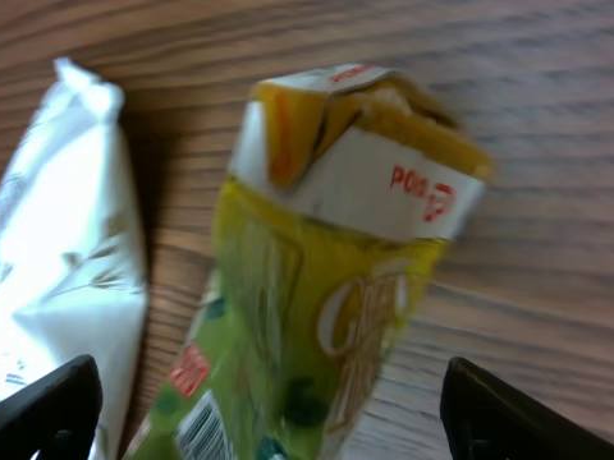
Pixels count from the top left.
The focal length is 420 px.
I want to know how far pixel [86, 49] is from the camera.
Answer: It's about 14.2 centimeters away.
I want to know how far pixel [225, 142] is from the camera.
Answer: It's about 13.6 centimeters away.
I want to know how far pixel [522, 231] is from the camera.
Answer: It's about 12.2 centimeters away.
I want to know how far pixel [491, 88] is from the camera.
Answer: It's about 11.7 centimeters away.
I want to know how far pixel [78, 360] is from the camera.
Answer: It's about 8.5 centimeters away.
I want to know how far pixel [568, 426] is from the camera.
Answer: It's about 6.7 centimeters away.
